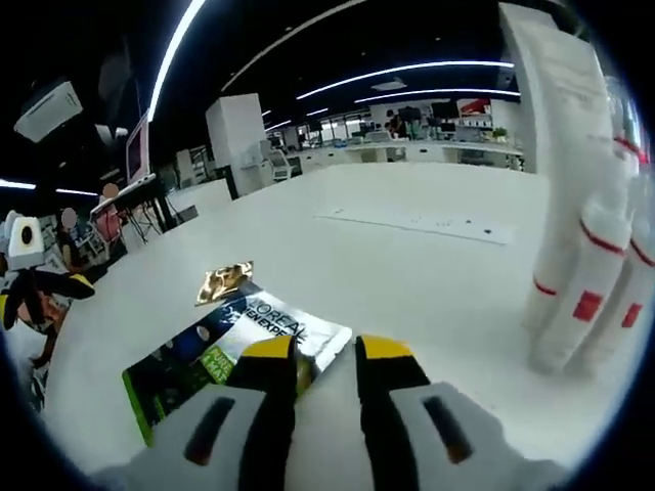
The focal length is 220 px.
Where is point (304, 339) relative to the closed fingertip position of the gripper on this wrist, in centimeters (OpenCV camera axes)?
(-2.6, 0.7, 0.4)

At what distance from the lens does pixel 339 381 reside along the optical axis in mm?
101

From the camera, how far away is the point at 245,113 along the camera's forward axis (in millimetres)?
3699

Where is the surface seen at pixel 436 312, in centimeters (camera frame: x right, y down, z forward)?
(7.6, 4.7, 12.9)

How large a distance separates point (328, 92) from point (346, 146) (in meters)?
2.820

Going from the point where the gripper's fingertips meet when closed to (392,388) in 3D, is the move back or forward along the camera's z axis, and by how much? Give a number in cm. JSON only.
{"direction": "back", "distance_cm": 6.2}

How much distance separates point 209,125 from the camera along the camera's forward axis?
378.8cm

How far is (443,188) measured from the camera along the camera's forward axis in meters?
0.377

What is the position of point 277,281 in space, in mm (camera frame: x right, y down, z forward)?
(-46, 36, 199)

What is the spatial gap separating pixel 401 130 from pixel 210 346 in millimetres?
5228

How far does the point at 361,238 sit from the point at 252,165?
4.006 meters

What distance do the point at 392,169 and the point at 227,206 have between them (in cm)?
52.7

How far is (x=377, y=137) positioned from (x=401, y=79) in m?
2.505

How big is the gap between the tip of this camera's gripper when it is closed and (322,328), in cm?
1.7

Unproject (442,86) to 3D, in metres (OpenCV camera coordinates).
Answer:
(2.843, -3.866, 3.642)

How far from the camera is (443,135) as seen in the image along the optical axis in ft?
11.941

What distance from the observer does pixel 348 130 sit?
4594 millimetres

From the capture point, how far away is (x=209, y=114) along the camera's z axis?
3.635 meters

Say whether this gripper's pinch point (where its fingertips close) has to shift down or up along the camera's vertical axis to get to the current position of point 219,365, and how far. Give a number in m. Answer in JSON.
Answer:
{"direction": "down", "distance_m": 0.024}

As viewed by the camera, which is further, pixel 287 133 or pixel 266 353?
pixel 287 133

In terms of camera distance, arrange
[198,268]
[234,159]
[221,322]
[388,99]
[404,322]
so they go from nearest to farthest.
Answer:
[404,322]
[221,322]
[198,268]
[234,159]
[388,99]

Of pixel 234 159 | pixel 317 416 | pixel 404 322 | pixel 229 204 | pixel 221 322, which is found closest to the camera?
pixel 317 416

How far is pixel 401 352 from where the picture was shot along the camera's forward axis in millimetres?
90

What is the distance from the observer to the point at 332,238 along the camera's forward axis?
0.857 feet

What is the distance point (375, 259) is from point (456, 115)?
486.8 cm

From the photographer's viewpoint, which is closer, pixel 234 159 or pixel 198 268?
pixel 198 268
